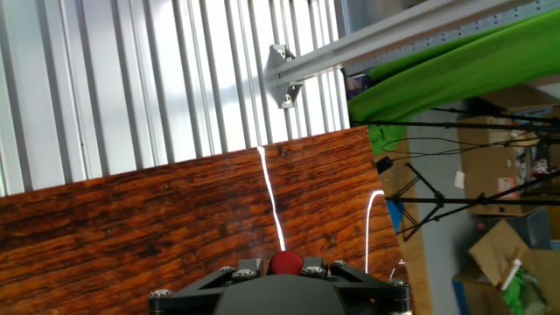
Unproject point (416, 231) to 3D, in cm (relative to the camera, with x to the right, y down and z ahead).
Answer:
(73.6, 37.9, 219.9)

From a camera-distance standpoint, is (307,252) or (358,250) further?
(358,250)

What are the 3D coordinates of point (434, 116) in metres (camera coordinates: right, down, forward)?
(0.965, -0.296, 2.534)

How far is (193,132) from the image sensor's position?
54.1 centimetres

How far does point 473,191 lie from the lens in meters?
2.635

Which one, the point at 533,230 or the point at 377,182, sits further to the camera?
the point at 533,230

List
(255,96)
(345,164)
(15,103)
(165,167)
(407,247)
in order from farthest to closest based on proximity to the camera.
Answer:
(407,247)
(345,164)
(255,96)
(165,167)
(15,103)

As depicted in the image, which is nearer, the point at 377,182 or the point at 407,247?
the point at 377,182

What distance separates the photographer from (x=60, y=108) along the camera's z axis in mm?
449

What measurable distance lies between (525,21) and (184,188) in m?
1.261

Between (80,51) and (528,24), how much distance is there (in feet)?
4.168

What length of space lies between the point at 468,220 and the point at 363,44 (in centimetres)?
257.9

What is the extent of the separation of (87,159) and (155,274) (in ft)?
0.536

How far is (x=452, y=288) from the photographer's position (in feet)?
8.373

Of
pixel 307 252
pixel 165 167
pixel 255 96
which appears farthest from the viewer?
pixel 307 252

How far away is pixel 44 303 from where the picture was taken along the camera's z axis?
42.8 centimetres

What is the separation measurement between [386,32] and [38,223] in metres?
0.434

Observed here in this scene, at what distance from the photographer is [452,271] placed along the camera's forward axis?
256.1cm

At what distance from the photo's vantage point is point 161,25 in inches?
20.51

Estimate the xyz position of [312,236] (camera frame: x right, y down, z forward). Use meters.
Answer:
(0.049, 0.122, 0.653)

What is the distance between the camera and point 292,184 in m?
0.633

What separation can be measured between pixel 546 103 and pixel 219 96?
2.668 meters

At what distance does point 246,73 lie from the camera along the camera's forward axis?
1.950 ft
